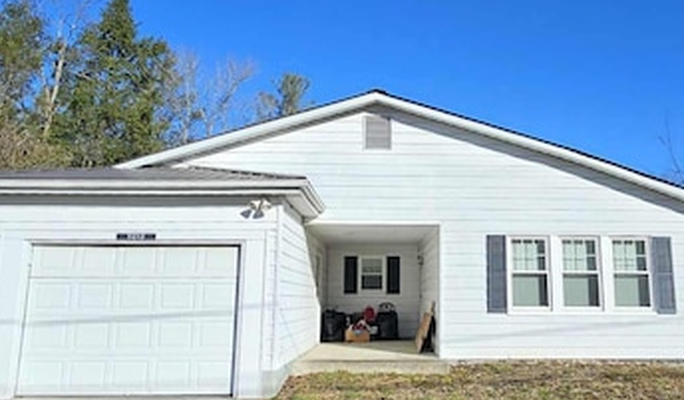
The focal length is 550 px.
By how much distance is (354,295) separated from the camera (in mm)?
12670

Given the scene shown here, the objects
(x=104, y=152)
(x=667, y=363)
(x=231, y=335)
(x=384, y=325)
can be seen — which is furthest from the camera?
(x=104, y=152)

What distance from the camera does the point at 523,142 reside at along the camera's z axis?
9786 millimetres

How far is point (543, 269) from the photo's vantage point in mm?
9520

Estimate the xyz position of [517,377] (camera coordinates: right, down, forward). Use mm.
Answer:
(2699, 2698, 8264)

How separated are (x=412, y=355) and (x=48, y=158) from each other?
1593cm

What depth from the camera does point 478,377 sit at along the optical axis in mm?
8327

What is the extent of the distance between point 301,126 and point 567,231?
5.17 meters

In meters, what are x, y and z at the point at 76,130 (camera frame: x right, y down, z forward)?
(-11.16, -2.95, 23.76)

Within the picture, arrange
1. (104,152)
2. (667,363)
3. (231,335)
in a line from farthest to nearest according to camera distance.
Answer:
(104,152) → (667,363) → (231,335)

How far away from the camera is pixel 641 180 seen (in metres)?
9.47

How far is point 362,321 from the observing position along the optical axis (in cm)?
1197

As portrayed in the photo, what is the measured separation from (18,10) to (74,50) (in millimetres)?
2539

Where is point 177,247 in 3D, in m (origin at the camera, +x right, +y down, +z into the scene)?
(-2.22, 0.65, 7.61)

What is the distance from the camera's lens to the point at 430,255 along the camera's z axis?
1076 cm

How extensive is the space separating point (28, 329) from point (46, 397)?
35.8 inches

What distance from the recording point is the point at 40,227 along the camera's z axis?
7644mm

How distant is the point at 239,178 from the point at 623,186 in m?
6.77

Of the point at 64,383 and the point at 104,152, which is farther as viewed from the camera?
the point at 104,152

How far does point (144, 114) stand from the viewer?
2436 centimetres

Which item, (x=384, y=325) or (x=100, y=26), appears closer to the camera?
(x=384, y=325)

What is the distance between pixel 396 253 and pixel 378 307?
1.29 metres

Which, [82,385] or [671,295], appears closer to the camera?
[82,385]
